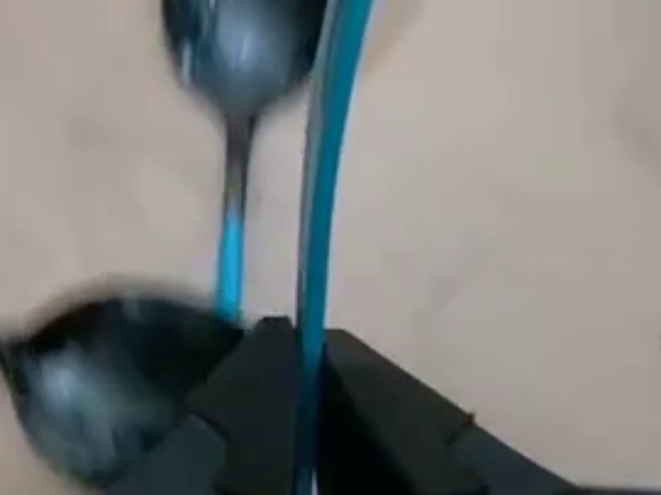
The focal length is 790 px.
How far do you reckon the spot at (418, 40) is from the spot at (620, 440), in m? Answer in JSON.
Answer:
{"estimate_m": 0.102}
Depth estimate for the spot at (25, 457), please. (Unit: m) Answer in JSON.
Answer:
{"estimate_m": 0.161}
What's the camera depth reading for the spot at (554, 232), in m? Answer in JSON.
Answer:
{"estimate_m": 0.188}
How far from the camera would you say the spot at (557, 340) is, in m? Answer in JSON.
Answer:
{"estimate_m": 0.181}
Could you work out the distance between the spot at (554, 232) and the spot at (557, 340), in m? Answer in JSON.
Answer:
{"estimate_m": 0.025}
